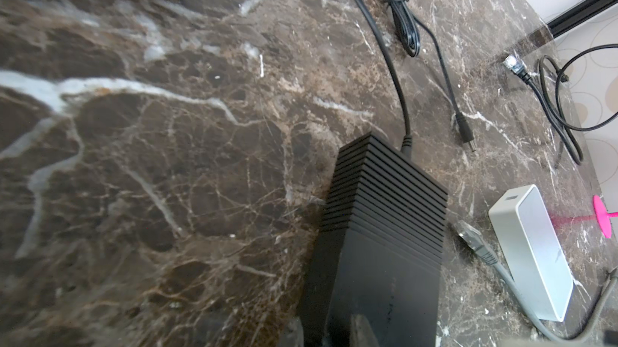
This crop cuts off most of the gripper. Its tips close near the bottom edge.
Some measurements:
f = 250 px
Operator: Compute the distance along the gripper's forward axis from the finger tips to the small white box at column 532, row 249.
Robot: Around 10.6 cm to go.
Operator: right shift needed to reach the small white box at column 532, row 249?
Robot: Yes
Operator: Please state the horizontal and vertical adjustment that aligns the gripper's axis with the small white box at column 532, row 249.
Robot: It's 17.9 cm to the right and 5.1 cm down.
